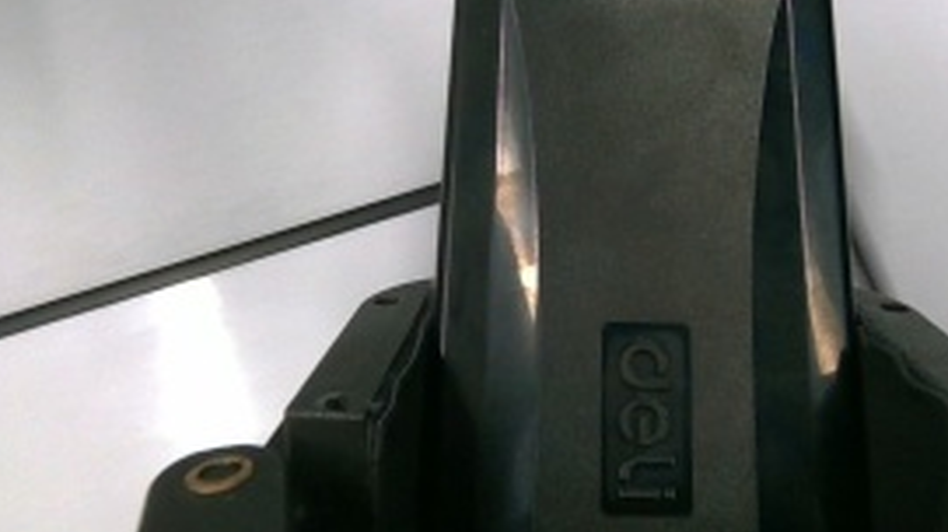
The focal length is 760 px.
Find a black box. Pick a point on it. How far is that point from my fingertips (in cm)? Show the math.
Where the fingertips would meet: pixel (611, 323), depth: about 11.2 cm
Black box: pixel (641, 334), depth: about 7.9 cm
Forward = object depth - fingertip depth = 7.9 - 11.2 = -3.3 cm
Right of the fingertips: about 0.1 cm
Down from the fingertips: about -0.1 cm
Total distance = sqrt(forward^2 + right^2 + down^2) = sqrt((-3.3)^2 + 0.1^2 + (-0.1)^2) = 3.3 cm
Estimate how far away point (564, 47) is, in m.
0.09
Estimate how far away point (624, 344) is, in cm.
7.9
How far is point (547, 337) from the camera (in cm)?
7.9
